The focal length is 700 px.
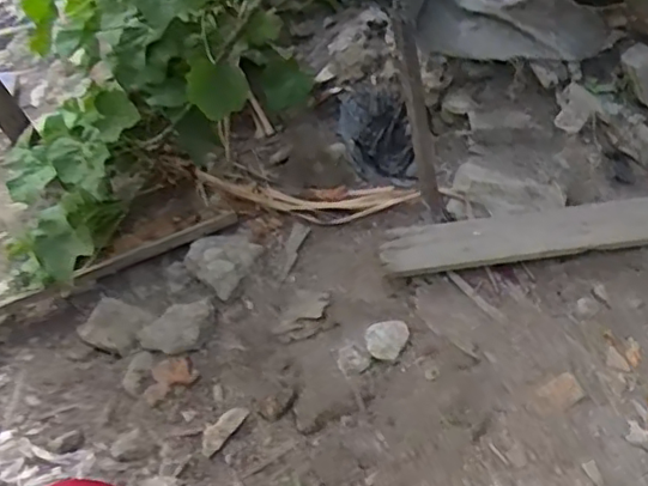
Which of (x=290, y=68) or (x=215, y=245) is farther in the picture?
(x=290, y=68)

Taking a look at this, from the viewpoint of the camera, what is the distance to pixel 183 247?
1252 millimetres

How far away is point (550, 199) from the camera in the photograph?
1.112 meters

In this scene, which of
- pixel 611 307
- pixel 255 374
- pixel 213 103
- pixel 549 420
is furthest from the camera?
pixel 213 103

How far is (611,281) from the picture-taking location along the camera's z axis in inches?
39.49

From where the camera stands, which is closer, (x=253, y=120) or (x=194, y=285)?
(x=194, y=285)

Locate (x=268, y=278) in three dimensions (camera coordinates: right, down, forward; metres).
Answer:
(-0.087, 0.059, 1.190)

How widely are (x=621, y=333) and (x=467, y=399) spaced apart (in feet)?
0.781

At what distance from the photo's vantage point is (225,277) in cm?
117.9

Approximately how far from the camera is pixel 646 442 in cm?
84.0

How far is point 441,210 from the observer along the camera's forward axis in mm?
1133

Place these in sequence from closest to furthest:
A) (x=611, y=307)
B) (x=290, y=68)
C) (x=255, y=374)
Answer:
1. (x=611, y=307)
2. (x=255, y=374)
3. (x=290, y=68)

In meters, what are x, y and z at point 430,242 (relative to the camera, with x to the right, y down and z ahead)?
(0.171, -0.001, 1.106)

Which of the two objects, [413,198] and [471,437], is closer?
[471,437]

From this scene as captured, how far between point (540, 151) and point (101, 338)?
80.9 centimetres

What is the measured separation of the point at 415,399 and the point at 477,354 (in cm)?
10.8

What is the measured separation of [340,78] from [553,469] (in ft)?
2.866

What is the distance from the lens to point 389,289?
3.536 feet

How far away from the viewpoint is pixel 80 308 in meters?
1.278

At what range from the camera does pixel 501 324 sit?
0.976 meters

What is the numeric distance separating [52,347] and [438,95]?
80.7cm

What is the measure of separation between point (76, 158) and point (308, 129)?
17.53 inches

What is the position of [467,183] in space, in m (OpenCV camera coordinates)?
(0.234, -0.096, 1.125)
